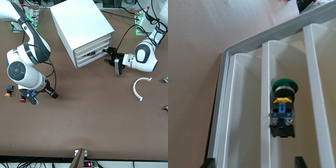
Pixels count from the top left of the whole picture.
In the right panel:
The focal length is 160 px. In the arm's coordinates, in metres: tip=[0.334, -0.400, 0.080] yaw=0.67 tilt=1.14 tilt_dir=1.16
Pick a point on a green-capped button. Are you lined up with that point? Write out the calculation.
Green-capped button: at (284, 108)
Spot straight below the gripper: (198, 163)
Gap right in the picture ≈ 0.017 m
Gap up in the picture ≈ 0.059 m
Picture right, in the arm's axes = (cos(yaw), sin(yaw)) = (cos(0.67), sin(0.67)) = (0.784, 0.621)
Picture up, in the arm's axes = (-sin(yaw), cos(yaw)) = (-0.621, 0.784)
Move = gap right · picture right + gap up · picture up = 0.017 · (0.784, 0.621) + 0.059 · (-0.621, 0.784) = (-0.023, 0.057) m
Goal = tip + move = (0.334, -0.400) + (-0.023, 0.057) = (0.311, -0.343) m
Distance to move = √((-0.023)² + 0.057²) = 0.061 m
Lined up (within 0.02 m)? 0.061 ≥ 0.02, so no
